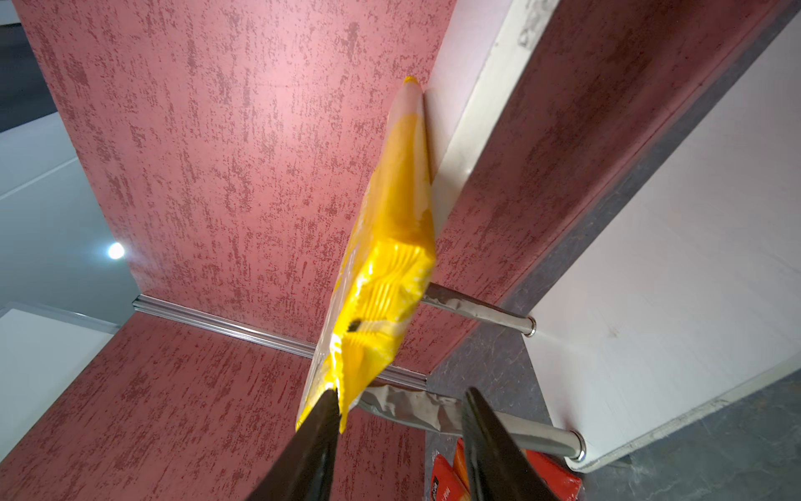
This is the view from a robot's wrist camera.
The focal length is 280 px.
If the chrome leg at (440, 296) stays put, must the gripper move to the right to align with it? (yes/no)
Answer: Yes
Given the location of the chrome leg at (440, 296), what camera-frame translation (left/right, up/down, forward/back) would bring the yellow pack at (390, 254) to it? Report lengths in cm.
Answer: Right by 6.9 centimetres, down by 7.2 centimetres and forward by 34.1 centimetres
